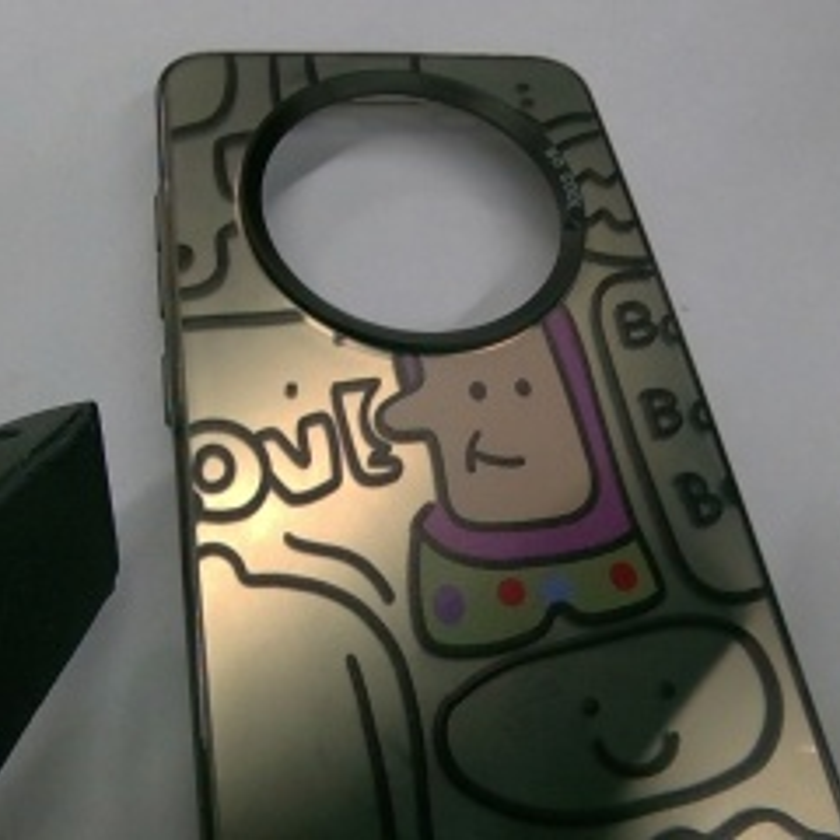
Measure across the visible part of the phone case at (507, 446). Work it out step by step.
Real size ~ 7.7 cm
Opposite edges: (181, 474), (714, 429)
Size in pixels = sqrt((714 - 181)**2 + (474 - 429)**2) = 535 px
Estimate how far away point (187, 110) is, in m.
0.125
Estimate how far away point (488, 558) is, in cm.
10.0
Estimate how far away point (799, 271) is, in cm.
14.7
